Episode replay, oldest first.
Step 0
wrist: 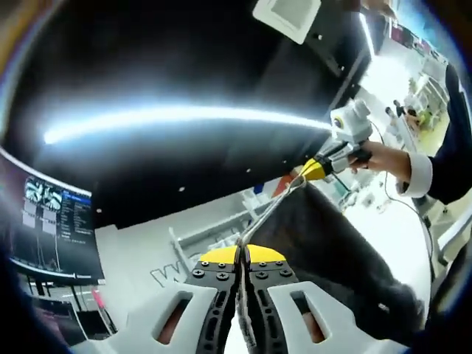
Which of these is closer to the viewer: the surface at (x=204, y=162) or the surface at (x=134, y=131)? the surface at (x=134, y=131)
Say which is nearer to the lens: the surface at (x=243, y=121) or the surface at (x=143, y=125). the surface at (x=143, y=125)
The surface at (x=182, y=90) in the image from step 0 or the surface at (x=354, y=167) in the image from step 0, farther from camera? the surface at (x=182, y=90) in the image from step 0
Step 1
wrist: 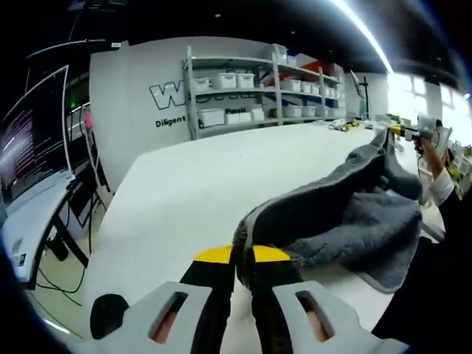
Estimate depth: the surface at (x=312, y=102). 3.68 meters
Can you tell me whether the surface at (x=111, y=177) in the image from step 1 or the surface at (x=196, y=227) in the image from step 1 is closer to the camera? the surface at (x=196, y=227) in the image from step 1
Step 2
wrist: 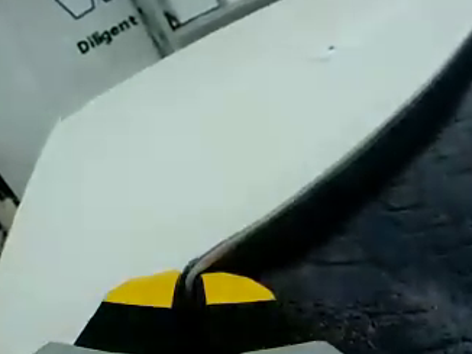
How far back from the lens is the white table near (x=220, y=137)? 0.30 meters
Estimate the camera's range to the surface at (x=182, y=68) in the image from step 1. 2.12 meters
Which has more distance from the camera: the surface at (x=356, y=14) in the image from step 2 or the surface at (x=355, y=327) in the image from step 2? the surface at (x=356, y=14) in the image from step 2
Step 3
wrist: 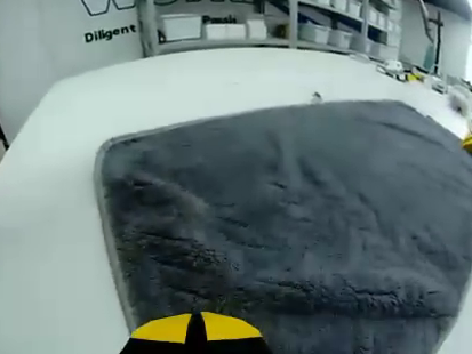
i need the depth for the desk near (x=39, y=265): 0.12 meters
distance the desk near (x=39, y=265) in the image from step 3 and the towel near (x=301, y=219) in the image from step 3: 0.19 meters
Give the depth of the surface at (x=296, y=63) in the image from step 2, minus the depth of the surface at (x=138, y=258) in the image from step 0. -1.65 meters
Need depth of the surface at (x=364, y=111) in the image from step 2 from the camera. 0.23 meters
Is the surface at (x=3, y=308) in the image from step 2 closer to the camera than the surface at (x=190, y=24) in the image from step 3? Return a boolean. true
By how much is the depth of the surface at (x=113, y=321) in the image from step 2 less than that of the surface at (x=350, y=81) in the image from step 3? 0.53 meters
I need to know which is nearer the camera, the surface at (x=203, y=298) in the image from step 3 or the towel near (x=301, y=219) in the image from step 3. the surface at (x=203, y=298) in the image from step 3
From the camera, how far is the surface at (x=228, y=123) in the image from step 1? 2.49 meters
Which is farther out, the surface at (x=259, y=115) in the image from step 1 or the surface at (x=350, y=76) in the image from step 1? the surface at (x=350, y=76) in the image from step 1
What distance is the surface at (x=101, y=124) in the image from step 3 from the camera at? 0.31 meters
